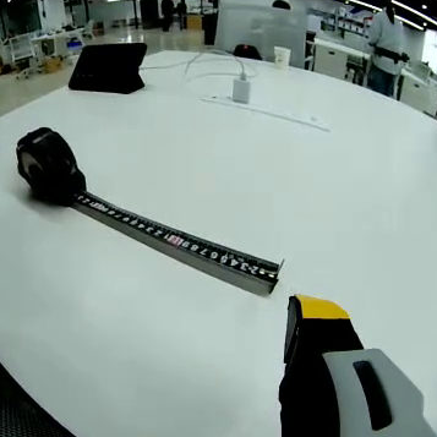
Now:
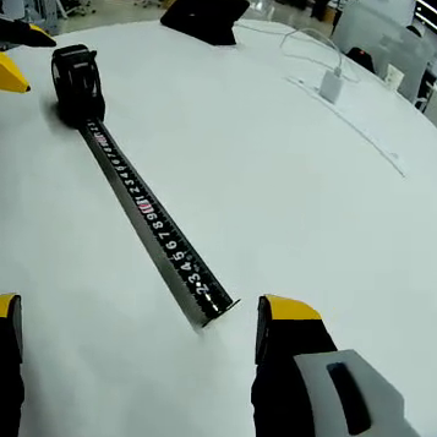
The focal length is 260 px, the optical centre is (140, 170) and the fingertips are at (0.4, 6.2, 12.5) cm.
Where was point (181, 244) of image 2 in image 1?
[220, 250]
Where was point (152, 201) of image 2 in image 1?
[177, 234]
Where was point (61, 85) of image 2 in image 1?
[35, 172]
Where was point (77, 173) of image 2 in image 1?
[93, 242]
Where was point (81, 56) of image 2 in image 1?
[51, 138]
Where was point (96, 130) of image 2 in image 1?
[88, 201]
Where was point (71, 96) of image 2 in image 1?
[50, 178]
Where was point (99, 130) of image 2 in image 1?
[91, 200]
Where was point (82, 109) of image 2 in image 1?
[66, 187]
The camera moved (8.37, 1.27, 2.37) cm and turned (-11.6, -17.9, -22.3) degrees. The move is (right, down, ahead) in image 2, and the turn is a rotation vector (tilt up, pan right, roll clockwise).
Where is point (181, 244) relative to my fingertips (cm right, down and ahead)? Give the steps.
Same point in image 1: (220, 250)
Lens distortion: small
Without the rotation = (220, 250) rotated by (11.6, 17.9, 22.3) degrees = (280, 245)
Parallax in x = 280 - 181 = 99 px
Pixels from centre = 280 - 140 = 140 px
Depth = (focal length × move right - pixels from centre × move ahead) / parallax = (260 × 8.37 - 140 × 2.37) / 99 = (2176.2 - 331.8) / 99 = 1844.4 / 99 = 18.6 cm
Right of the camera ≈ 3.1 cm
Down from the camera ≈ 5.5 cm
From the fingertips = (right, down, depth) - fingertips = (3.1, 5.5, 18.6) - (0.4, 6.2, 12.5) = (2.7, -0.7, 6.1) cm
Would the fingertips close on that exact spot? no
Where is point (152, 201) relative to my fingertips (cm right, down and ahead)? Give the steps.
Same point in image 1: (177, 234)
Lens distortion: small
Without the rotation = (177, 234) rotated by (11.6, 17.9, 22.3) degrees = (242, 210)
Parallax in x = 242 - 152 = 90 px
Pixels from centre = 242 - 140 = 102 px
Depth = (focal length × move right - pixels from centre × move ahead) / parallax = (260 × 8.37 - 102 × 2.37) / 90 = (2176.2 - 241.74) / 90 = 1934.46 / 90 = 21.5 cm
Right of the camera = (x - centre x) × depth / focal length = (152 - 140) × 21.5 / 260 = 1.0 cm
Down from the camera = (y - centre y) × depth / focal length = (201 - 170) × 21.5 / 260 = 2.6 cm
From the fingertips = (right, down, depth) - fingertips = (1.0, 2.6, 21.5) - (0.4, 6.2, 12.5) = (0.6, -3.6, 9.0) cm
Would the fingertips close on that exact spot? no
